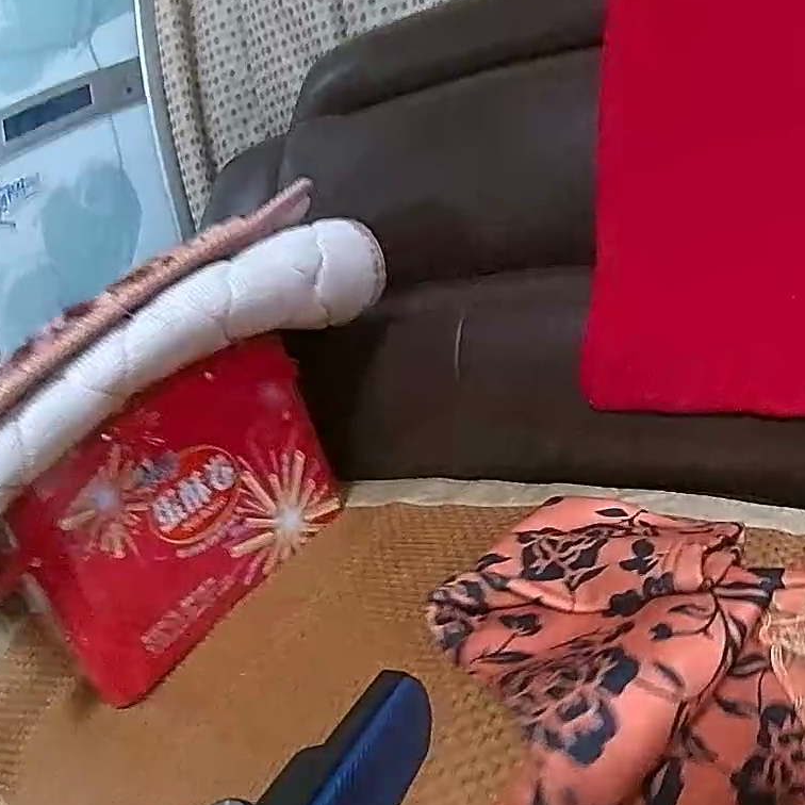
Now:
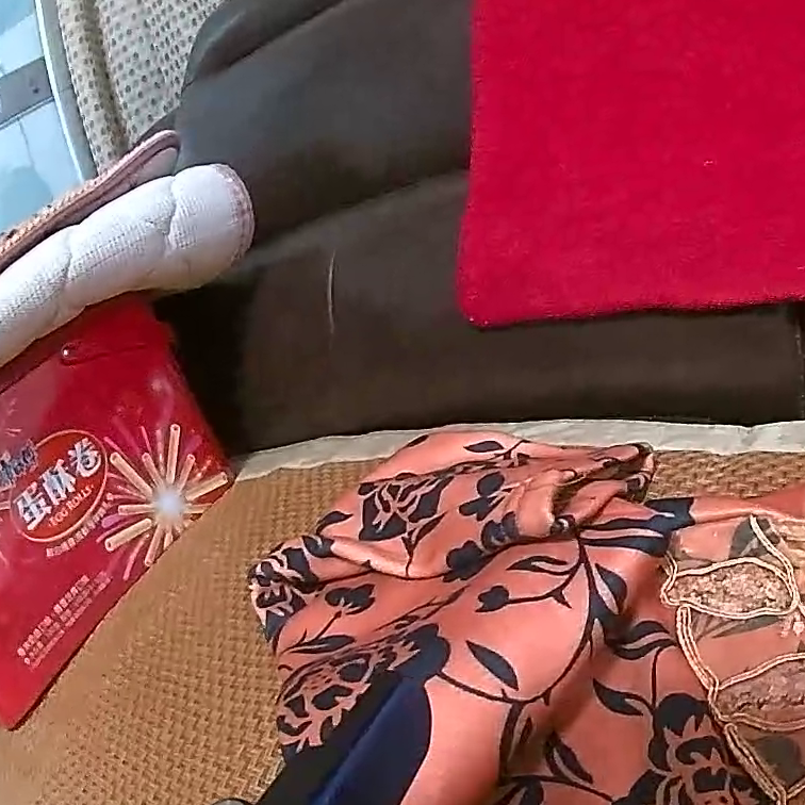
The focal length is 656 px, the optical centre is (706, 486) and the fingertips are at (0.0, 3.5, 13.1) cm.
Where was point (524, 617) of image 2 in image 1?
[684, 645]
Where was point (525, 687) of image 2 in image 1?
[687, 693]
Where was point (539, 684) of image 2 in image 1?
[694, 691]
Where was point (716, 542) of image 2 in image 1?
[799, 601]
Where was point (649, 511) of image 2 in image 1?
[755, 577]
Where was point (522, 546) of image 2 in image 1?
[673, 596]
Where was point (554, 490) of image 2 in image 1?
[700, 558]
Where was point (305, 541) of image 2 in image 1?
[481, 576]
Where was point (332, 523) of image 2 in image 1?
[493, 563]
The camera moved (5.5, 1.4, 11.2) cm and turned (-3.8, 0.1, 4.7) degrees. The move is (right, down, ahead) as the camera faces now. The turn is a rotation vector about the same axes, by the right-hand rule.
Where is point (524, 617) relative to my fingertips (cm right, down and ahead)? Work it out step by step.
Match in image 1: (684, 645)
Lens distortion: small
With the camera's turn undone = (684, 645) rotated by (3.8, -0.1, -4.7) degrees = (694, 601)
Parallax in x = 694 − 524 = 170 px
Pixels from centre = 694 − 706 = -12 px
Depth = (focal length × move right − pixels from centre × move ahead) / parallax = (656 × 5.5 − (-12) × 11.2) / 170 = (3608 − (-134.4)) / 170 = 3742.4 / 170 = 22.0 cm
Right of the camera ≈ -6.3 cm
Down from the camera ≈ 4.6 cm
Offset = (right, down, depth) − fingertips = (-6.3, 4.6, 22.0) − (0.0, 3.5, 13.1) = (-6.3, 1.1, 8.9) cm
Between the fingers? no
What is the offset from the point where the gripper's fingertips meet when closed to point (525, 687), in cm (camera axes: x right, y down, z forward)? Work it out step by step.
Match in image 1: (687, 693)
Lens distortion: noticeable, but triangulation still works here
With the camera's turn undone = (687, 693) rotated by (3.8, -0.1, -4.7) degrees = (701, 647)
Parallax in x = 701 − 525 = 176 px
Pixels from centre = 701 − 706 = -5 px
Depth = (focal length × move right − pixels from centre × move ahead) / parallax = (656 × 5.5 − (-5) × 11.2) / 176 = (3608 − (-56)) / 176 = 3664 / 176 = 20.8 cm
Right of the camera ≈ -6.1 cm
Down from the camera ≈ 6.8 cm
Offset = (right, down, depth) − fingertips = (-6.1, 6.8, 20.8) − (0.0, 3.5, 13.1) = (-6.1, 3.3, 7.7) cm
Between the fingers? no
